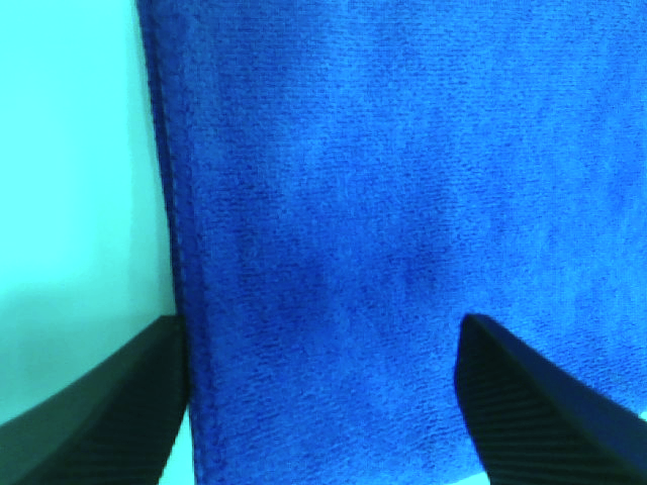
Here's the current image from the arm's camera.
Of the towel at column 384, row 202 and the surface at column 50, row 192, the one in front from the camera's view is the surface at column 50, row 192.
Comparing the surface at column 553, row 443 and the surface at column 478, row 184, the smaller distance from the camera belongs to the surface at column 553, row 443.
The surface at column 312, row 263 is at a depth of 13.0 centimetres.
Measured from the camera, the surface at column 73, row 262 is 11.4 centimetres away.
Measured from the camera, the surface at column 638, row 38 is 16.6 centimetres away.
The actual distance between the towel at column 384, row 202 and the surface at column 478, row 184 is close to 3.2 centimetres.
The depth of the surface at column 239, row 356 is 12.4 centimetres.
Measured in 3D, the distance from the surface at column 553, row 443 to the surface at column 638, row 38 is 14.6 centimetres.
